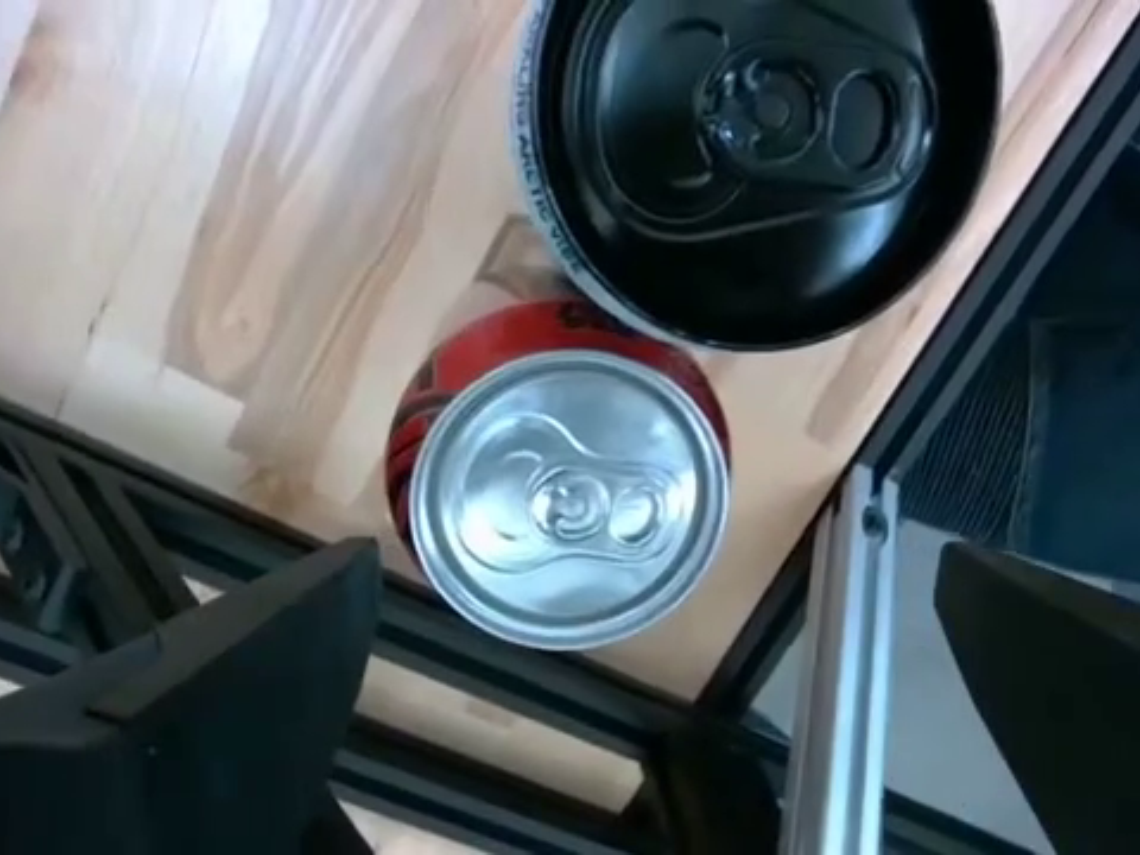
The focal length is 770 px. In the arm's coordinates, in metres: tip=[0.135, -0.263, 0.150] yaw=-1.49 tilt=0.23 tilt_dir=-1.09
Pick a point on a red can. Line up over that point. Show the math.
Red can: pixel (559, 495)
Where the gripper would land: (621, 516)
Error right in the image ~ -0.011 m
Error up in the image ~ 0.004 m
Image right, in the arm's axes = (cos(yaw), sin(yaw)) = (cos(-1.49), sin(-1.49)) = (0.081, -0.997)
Image up, in the arm's axes = (-sin(yaw), cos(yaw)) = (0.997, 0.081)
Move = error right * image right + error up * image up = -0.011 * (0.081, -0.997) + 0.004 * (0.997, 0.081) = (0.003, 0.011) m
New position = tip + move = (0.135, -0.263) + (0.003, 0.011) = (0.138, -0.252) m
Distance to move = sqrt(0.003**2 + 0.011**2) = 0.011 m
Lined up before the move (within 0.02 m)? 0.011 < 0.02, so yes
